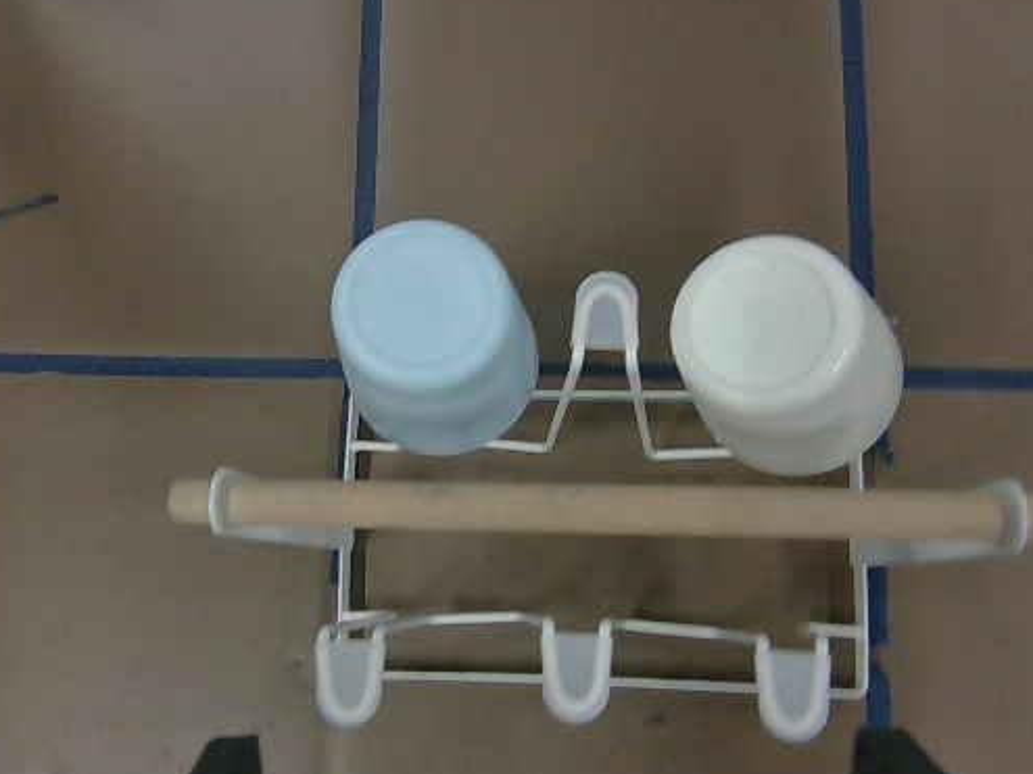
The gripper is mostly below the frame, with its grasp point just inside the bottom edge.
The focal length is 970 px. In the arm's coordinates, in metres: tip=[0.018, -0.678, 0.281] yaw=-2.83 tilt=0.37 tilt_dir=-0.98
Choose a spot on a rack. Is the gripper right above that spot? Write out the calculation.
Rack: at (602, 681)
Where the gripper would land: (572, 709)
Error right in the picture ≈ 0.009 m
Error up in the picture ≈ 0.008 m
Picture right, in the arm's axes = (cos(yaw), sin(yaw)) = (cos(-2.83), sin(-2.83)) = (-0.952, -0.307)
Picture up, in the arm's axes = (-sin(yaw), cos(yaw)) = (0.307, -0.952)
Move = error right · picture right + error up · picture up = 0.009 · (-0.952, -0.307) + 0.008 · (0.307, -0.952) = (-0.006, -0.010) m
New position = tip + move = (0.018, -0.678) + (-0.006, -0.010) = (0.012, -0.688) m
Distance to move = √((-0.006)² + (-0.010)²) = 0.012 m
Lined up (within 0.02 m)? 0.012 < 0.02, so yes
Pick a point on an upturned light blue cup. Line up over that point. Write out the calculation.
Upturned light blue cup: at (428, 332)
Where the gripper would land: (572, 709)
Error right in the picture ≈ -0.040 m
Error up in the picture ≈ 0.114 m
Picture right, in the arm's axes = (cos(yaw), sin(yaw)) = (cos(-2.83), sin(-2.83)) = (-0.952, -0.307)
Picture up, in the arm's axes = (-sin(yaw), cos(yaw)) = (0.307, -0.952)
Move = error right · picture right + error up · picture up = -0.040 · (-0.952, -0.307) + 0.114 · (0.307, -0.952) = (0.073, -0.096) m
New position = tip + move = (0.018, -0.678) + (0.073, -0.096) = (0.091, -0.774) m
Distance to move = √(0.073² + (-0.096)²) = 0.121 m
Already lined up (within 0.02 m)? 0.121 ≥ 0.02, so no
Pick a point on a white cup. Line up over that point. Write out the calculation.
White cup: at (785, 355)
Where the gripper would land: (572, 709)
Error right in the picture ≈ 0.069 m
Error up in the picture ≈ 0.102 m
Picture right, in the arm's axes = (cos(yaw), sin(yaw)) = (cos(-2.83), sin(-2.83)) = (-0.952, -0.307)
Picture up, in the arm's axes = (-sin(yaw), cos(yaw)) = (0.307, -0.952)
Move = error right · picture right + error up · picture up = 0.069 · (-0.952, -0.307) + 0.102 · (0.307, -0.952) = (-0.034, -0.118) m
New position = tip + move = (0.018, -0.678) + (-0.034, -0.118) = (-0.016, -0.796) m
Distance to move = √((-0.034)² + (-0.118)²) = 0.123 m
Already lined up (within 0.02 m)? 0.123 ≥ 0.02, so no
